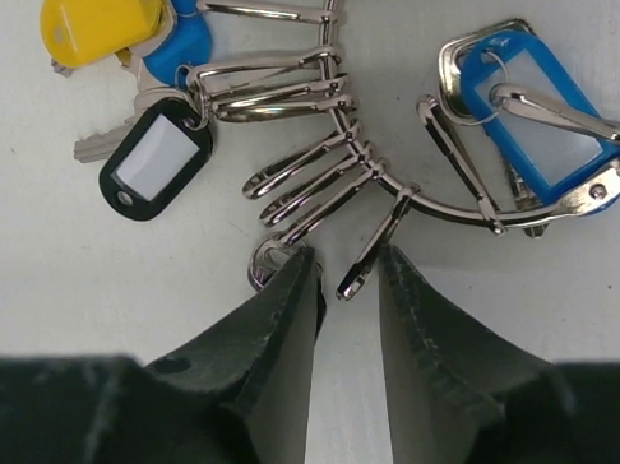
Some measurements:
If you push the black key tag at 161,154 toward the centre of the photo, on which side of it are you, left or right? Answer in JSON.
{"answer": "left"}
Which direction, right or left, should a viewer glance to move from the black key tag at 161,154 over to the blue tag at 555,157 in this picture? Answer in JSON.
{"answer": "right"}
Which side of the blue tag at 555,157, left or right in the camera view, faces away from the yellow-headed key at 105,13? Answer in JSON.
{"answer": "right"}
